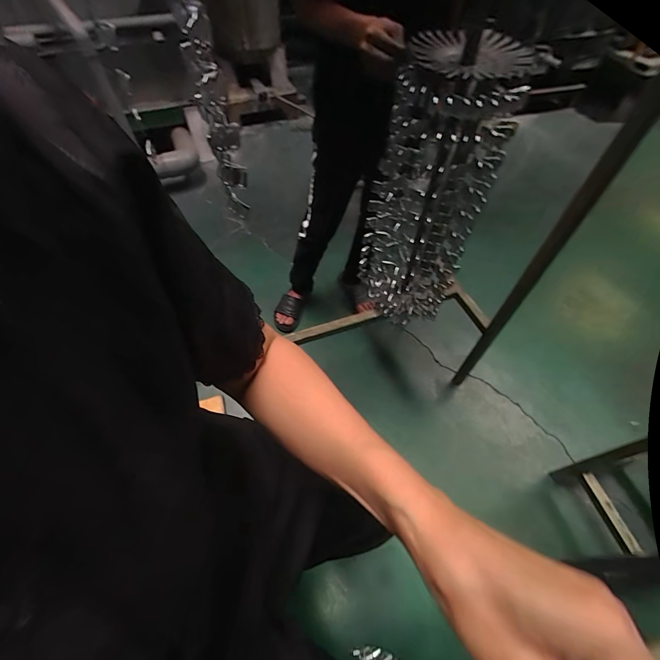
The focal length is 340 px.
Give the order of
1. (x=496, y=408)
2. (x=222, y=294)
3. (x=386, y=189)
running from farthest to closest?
(x=496, y=408)
(x=386, y=189)
(x=222, y=294)

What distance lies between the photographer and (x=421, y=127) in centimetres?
61.2

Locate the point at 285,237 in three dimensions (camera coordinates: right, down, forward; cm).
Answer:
(-22.9, -46.8, 175.4)

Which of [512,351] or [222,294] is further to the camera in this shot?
[512,351]

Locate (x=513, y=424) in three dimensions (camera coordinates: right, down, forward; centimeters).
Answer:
(65.8, 33.7, 123.5)

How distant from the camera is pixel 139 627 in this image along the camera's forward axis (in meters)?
0.203

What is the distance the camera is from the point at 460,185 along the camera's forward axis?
69.1cm

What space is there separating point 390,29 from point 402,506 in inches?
29.38

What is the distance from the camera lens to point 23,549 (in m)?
0.159

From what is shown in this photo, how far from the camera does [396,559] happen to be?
102.4cm

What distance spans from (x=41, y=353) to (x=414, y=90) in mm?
665

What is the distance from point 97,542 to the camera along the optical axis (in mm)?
182

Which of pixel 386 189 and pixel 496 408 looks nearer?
pixel 386 189

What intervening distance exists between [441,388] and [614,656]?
4.052 feet

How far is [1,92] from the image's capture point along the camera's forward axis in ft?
0.391

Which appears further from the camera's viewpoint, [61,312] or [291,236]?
[291,236]

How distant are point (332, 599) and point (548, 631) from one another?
3.231ft

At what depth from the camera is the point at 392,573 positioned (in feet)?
3.299

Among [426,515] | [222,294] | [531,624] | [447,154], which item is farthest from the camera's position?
[447,154]

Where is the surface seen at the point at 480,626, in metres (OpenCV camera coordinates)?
(0.066, 0.130, 0.152)

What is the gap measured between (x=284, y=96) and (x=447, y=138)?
2069 millimetres

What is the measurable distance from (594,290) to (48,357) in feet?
6.735

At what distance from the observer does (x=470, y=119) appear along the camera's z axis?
0.589m
